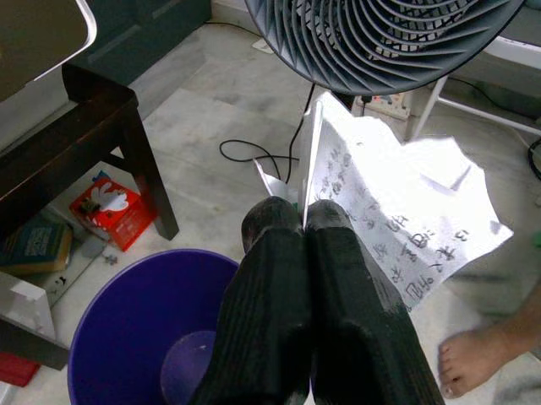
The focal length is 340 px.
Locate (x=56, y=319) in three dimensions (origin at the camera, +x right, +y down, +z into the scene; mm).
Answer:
(-475, 263, 766)

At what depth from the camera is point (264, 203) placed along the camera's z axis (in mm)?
94

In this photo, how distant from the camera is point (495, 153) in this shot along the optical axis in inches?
43.14

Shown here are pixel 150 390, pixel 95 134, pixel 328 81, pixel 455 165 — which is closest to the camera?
pixel 455 165

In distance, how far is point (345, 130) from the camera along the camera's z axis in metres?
0.118

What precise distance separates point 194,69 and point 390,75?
110.0 cm

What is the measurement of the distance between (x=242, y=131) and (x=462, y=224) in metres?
1.035

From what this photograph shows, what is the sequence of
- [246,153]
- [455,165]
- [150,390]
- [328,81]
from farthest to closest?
[246,153] > [150,390] > [328,81] > [455,165]

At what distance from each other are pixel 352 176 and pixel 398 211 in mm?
20

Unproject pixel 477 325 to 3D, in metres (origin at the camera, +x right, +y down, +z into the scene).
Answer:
(0.489, 0.291, 0.803)

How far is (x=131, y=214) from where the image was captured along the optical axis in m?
0.826

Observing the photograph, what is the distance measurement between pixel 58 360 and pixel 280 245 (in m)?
0.804

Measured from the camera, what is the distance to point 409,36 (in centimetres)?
30.4

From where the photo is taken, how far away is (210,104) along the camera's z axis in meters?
1.179

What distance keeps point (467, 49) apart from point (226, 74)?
1.102m

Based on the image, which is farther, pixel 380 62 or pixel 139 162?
pixel 139 162

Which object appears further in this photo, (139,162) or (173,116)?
(173,116)

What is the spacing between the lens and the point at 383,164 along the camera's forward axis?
0.398ft

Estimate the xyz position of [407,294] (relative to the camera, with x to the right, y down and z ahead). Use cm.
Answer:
(5.2, 3.5, 12.7)

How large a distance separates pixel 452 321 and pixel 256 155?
0.681 m

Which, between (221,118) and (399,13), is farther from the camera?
(221,118)

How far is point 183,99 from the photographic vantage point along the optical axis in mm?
1183

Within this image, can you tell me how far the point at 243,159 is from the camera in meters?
1.042
